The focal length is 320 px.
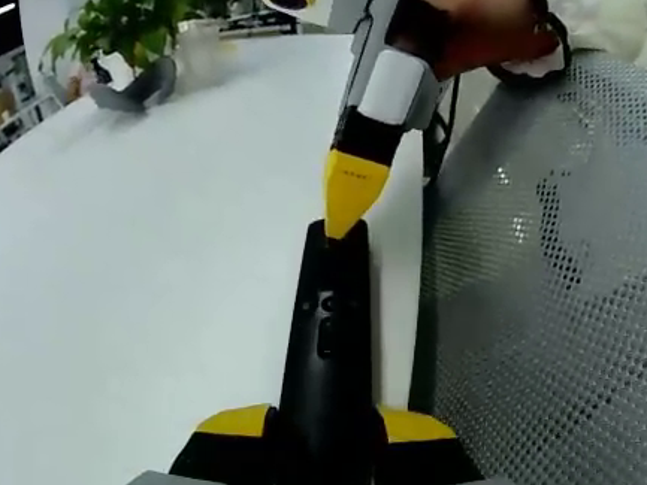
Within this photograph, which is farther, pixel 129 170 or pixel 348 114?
pixel 129 170

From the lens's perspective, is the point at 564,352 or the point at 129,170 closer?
the point at 564,352

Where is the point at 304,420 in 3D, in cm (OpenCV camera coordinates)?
(-0.7, 6.4, 10.2)

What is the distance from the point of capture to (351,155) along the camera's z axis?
5.42 inches

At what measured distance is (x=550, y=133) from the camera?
5.64 inches

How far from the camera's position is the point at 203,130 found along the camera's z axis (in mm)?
364

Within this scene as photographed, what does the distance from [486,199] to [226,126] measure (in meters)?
0.317

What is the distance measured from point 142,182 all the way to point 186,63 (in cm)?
37.8

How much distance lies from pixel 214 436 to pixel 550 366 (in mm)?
137

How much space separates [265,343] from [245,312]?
24 millimetres

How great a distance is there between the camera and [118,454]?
4.09 inches

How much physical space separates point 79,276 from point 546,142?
333 mm

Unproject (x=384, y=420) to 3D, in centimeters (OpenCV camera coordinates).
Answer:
(2.0, 5.7, 8.9)

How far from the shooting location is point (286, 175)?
0.891 feet

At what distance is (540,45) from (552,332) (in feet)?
0.502

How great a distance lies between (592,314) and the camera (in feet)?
0.314

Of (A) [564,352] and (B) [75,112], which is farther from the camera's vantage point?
(B) [75,112]

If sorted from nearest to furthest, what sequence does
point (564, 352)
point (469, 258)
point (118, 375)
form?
1. point (564, 352)
2. point (118, 375)
3. point (469, 258)

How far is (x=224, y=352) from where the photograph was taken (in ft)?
0.496

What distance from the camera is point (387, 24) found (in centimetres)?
10.9

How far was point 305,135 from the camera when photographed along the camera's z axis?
0.334 metres

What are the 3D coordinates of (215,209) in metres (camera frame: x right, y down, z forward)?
(-0.085, -0.026, 0.240)

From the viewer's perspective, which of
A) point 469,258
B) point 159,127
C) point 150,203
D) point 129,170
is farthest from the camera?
point 159,127
